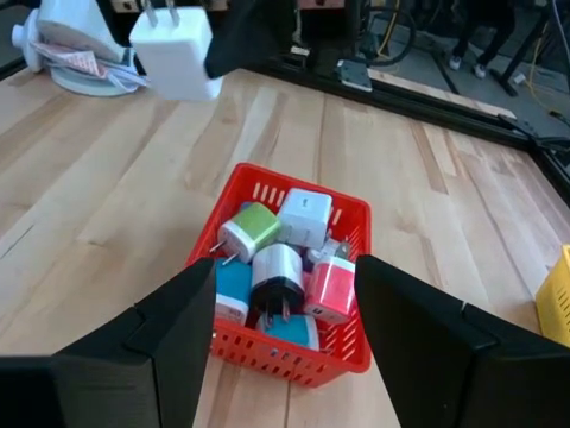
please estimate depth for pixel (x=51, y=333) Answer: 23.0 cm
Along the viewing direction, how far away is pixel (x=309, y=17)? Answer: 24.8 cm
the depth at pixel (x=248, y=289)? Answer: 24.3 cm
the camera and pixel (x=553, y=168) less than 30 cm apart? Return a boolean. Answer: false
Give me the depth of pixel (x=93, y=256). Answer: 27.8 cm
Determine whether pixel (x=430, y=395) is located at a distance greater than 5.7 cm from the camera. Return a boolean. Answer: true
